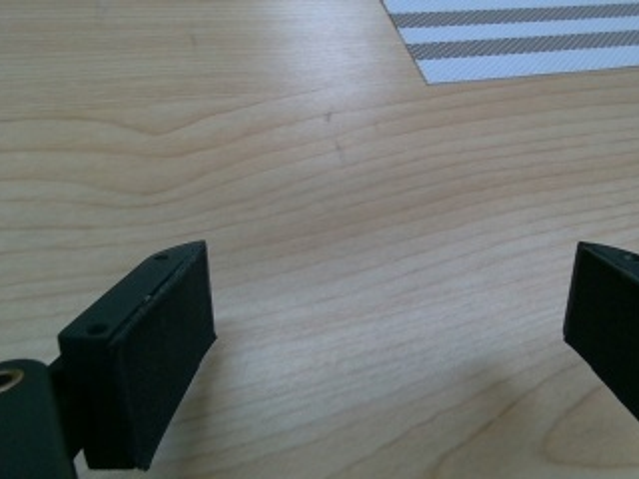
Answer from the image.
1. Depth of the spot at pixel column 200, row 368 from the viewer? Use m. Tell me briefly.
From the lens, the spot at pixel column 200, row 368 is about 0.108 m away.
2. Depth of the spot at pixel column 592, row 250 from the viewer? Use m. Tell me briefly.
From the lens, the spot at pixel column 592, row 250 is about 0.085 m away.
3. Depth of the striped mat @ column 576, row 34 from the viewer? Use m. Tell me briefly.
From the lens, the striped mat @ column 576, row 34 is about 0.193 m away.
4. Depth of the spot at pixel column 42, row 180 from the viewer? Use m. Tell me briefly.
From the lens, the spot at pixel column 42, row 180 is about 0.134 m away.
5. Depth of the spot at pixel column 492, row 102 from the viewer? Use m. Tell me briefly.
From the lens, the spot at pixel column 492, row 102 is about 0.164 m away.
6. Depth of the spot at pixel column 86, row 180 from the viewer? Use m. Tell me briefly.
From the lens, the spot at pixel column 86, row 180 is about 0.135 m away.
